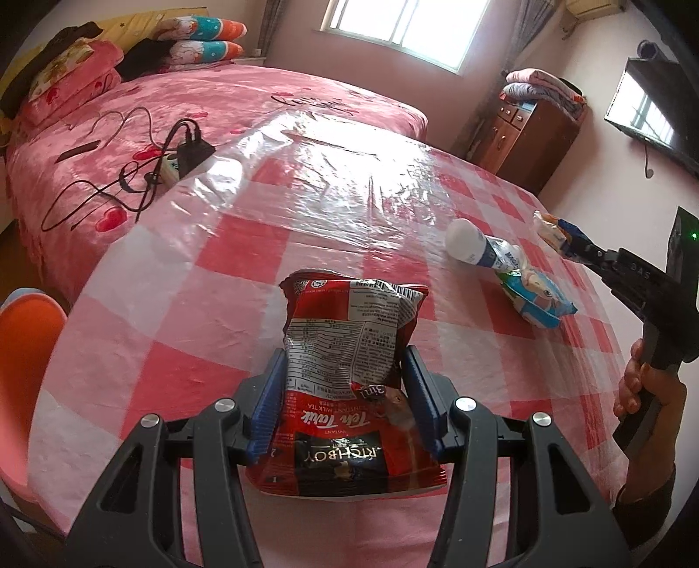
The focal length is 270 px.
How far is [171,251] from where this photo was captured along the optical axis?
0.466 feet

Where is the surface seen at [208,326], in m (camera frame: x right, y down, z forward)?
(-0.074, 0.022, 0.131)

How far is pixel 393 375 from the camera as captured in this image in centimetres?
10.9

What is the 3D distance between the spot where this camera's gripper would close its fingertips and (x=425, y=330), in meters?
0.07

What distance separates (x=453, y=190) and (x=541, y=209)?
1.007 ft

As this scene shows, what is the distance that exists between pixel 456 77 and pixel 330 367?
8.829ft

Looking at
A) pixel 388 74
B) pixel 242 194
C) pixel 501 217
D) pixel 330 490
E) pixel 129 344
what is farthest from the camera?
pixel 388 74

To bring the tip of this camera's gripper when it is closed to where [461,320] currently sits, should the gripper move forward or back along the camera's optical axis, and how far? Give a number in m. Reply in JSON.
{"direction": "forward", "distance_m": 0.052}

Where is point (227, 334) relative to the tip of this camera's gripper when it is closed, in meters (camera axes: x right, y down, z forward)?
(-0.063, -0.009, 0.001)

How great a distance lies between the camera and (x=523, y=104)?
3.568 ft

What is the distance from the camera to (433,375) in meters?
0.09

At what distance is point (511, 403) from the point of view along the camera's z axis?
0.15m

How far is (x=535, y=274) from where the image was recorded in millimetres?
205

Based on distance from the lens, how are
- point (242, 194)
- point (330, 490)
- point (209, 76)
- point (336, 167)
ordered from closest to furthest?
point (330, 490) → point (242, 194) → point (336, 167) → point (209, 76)

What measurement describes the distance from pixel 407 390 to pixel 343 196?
0.635 ft

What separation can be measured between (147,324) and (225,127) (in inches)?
23.67

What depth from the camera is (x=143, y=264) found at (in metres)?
0.12

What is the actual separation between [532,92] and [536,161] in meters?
0.42

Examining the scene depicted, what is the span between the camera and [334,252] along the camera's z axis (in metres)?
0.19

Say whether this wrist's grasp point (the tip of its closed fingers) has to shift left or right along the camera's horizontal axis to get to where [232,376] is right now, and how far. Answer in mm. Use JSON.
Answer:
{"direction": "left", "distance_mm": 55}

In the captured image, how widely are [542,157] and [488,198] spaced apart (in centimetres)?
130.1

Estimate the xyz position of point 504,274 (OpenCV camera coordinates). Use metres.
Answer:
(0.140, -0.010, 0.206)

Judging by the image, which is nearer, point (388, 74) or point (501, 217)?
point (501, 217)

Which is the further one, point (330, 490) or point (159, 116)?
point (159, 116)

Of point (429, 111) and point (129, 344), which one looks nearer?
point (129, 344)

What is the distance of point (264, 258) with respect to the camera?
171 millimetres

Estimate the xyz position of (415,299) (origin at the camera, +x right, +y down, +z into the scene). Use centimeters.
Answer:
(3.2, 0.6, 11.9)
